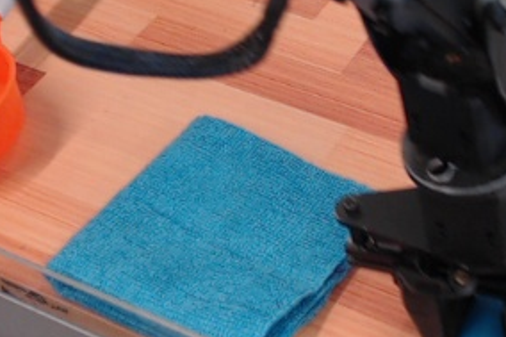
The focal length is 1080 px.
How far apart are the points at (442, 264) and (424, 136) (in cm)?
7.2
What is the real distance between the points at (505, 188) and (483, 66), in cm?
4.0
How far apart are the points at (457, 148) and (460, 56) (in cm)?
2.8
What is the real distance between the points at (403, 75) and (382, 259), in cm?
10.0
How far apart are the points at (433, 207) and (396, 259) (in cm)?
4.7
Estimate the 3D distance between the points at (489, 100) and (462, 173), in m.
0.029
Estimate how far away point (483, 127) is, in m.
0.297
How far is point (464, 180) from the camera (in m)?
0.310
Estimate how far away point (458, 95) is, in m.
0.291
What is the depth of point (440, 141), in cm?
31.1
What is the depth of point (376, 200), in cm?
37.1
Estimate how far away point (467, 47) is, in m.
0.298
